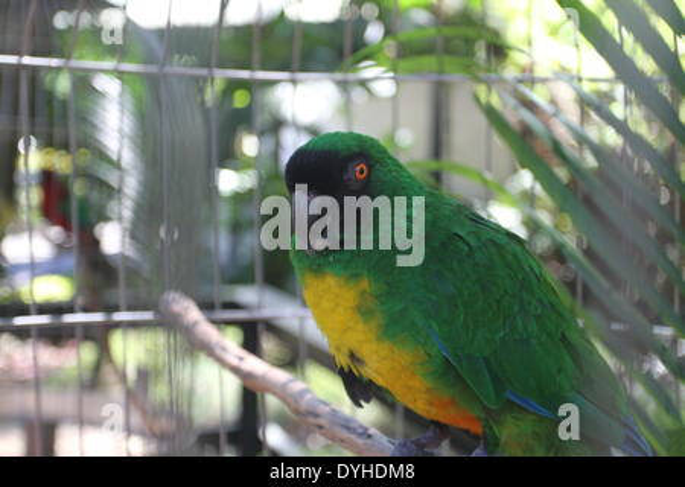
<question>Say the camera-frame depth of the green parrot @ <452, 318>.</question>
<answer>58.9 cm</answer>
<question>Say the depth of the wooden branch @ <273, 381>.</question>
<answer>68.3 cm</answer>
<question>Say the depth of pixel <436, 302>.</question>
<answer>58.8 cm</answer>
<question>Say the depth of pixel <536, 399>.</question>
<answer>59.3 cm</answer>
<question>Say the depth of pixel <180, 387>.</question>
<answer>46.0 cm</answer>
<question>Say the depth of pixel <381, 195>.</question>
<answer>59.9 cm</answer>
